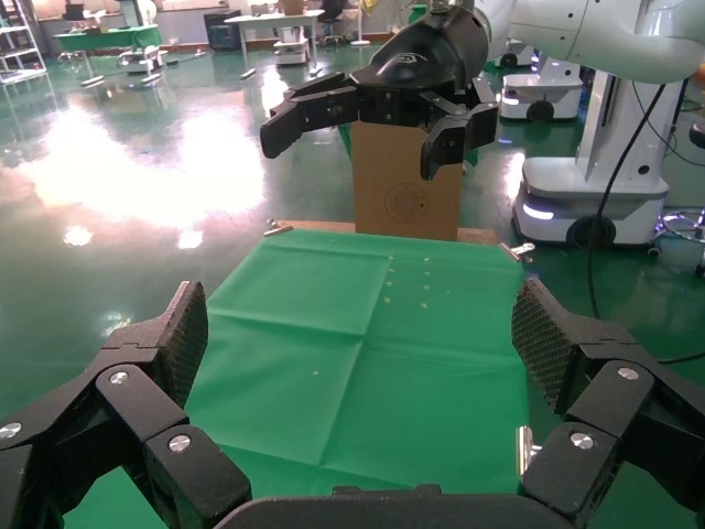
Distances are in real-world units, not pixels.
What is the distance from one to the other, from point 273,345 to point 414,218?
101.8 centimetres

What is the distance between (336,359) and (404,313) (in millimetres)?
178

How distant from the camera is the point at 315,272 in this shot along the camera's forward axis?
996 mm

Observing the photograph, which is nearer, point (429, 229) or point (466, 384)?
point (466, 384)

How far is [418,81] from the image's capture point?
12.82 inches

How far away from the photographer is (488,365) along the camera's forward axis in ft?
2.586

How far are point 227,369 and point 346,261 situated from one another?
1.251ft

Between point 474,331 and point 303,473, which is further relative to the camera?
point 474,331

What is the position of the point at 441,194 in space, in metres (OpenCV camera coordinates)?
(0.299, -0.237, 1.650)

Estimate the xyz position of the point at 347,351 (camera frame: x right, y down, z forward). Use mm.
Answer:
(-9, 146, 809)

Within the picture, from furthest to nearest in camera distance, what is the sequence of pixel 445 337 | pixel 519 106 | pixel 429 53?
1. pixel 519 106
2. pixel 445 337
3. pixel 429 53

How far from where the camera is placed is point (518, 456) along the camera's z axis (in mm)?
641

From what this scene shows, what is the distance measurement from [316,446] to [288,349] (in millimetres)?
196

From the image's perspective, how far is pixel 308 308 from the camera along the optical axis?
0.898 meters

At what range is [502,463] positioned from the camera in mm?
637

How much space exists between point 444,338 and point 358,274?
24.0cm

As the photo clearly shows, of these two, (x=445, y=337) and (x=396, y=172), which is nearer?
(x=445, y=337)

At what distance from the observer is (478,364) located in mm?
791

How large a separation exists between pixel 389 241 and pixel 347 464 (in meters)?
0.585

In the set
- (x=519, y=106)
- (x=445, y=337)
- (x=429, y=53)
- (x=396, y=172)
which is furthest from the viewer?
(x=519, y=106)

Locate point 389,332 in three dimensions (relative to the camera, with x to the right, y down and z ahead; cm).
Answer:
(6.4, 12.0, 85.2)

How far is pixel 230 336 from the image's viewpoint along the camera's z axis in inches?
32.26

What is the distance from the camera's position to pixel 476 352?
0.814 m
